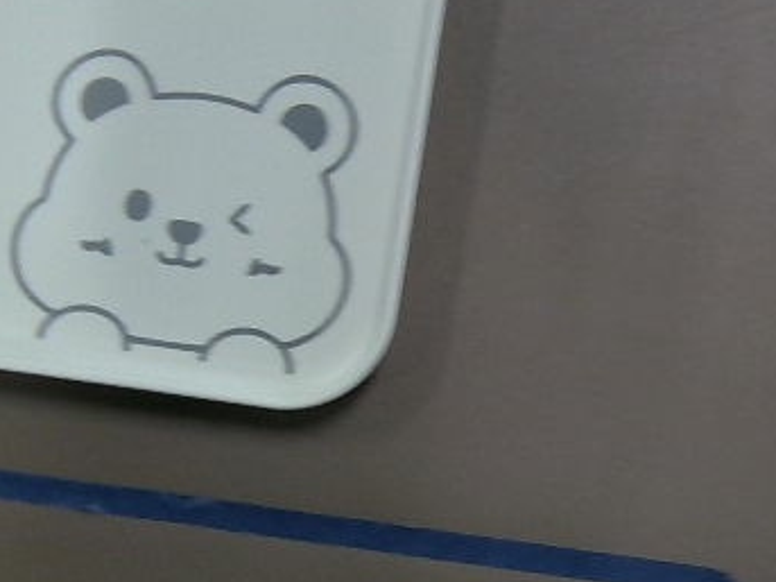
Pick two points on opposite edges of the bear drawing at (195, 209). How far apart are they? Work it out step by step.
Real span ≈ 9.9 cm
Edges: (44, 187), (335, 230)
Apparent span = sqrt((335 - 44)^2 + (230 - 187)^2) = 294 px
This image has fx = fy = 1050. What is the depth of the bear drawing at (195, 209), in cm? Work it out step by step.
Distance = focal length * real span / apparent span = 1050 * 9.9 / 294 = 35.4 cm
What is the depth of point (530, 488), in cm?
34.6
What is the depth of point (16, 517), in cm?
34.9
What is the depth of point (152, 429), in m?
0.349
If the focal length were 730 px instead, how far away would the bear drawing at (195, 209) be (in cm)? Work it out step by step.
Distance = focal length * real span / apparent span = 730 * 9.9 / 294 = 24.6 cm
